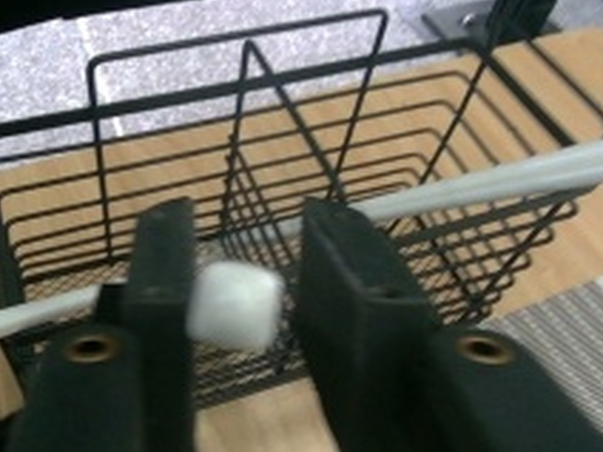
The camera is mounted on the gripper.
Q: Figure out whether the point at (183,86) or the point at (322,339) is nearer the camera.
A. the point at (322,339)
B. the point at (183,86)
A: A.
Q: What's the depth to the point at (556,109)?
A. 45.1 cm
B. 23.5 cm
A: A.
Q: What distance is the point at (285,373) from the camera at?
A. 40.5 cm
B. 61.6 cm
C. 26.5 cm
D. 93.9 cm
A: C.
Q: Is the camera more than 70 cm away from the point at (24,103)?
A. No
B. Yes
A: B.
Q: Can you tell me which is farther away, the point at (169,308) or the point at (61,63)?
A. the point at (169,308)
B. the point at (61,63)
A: B.
